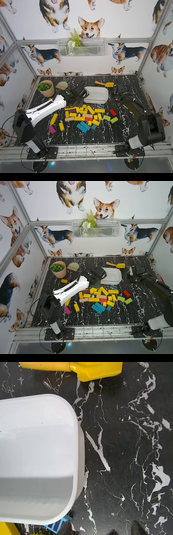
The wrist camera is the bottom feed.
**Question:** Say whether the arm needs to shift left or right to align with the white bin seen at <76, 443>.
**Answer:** Pretty sure it's left.

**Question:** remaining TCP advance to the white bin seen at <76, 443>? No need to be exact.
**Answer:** I'd say 8 cm.

